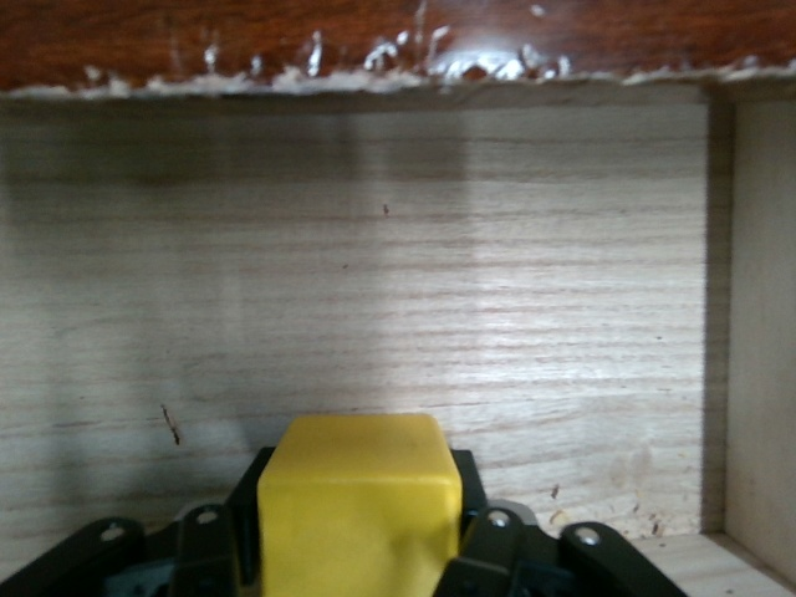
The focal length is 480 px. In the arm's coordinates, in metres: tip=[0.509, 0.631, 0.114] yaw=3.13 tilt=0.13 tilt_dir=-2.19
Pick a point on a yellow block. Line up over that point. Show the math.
Yellow block: at (355, 499)
Spot straight below the gripper: (369, 475)
Offset right in the picture ≈ -0.004 m
Offset up in the picture ≈ 0.013 m (as if seen from straight overhead; perspective puts the point's pixel below the landing spot)
Picture right, in the arm's axes = (cos(yaw), sin(yaw)) = (cos(3.13), sin(3.13)) = (-1.000, 0.012)
Picture up, in the arm's axes = (-sin(yaw), cos(yaw)) = (-0.012, -1.000)
Move = offset right × picture right + offset up × picture up = -0.004 × (-1.000, 0.012) + 0.013 × (-0.012, -1.000) = (0.004, -0.013) m
New position = tip + move = (0.509, 0.631) + (0.004, -0.013) = (0.513, 0.618) m
Distance to move = √(0.004² + (-0.013)²) = 0.014 m
Already lined up (within 0.02 m)? 0.014 < 0.02, so yes
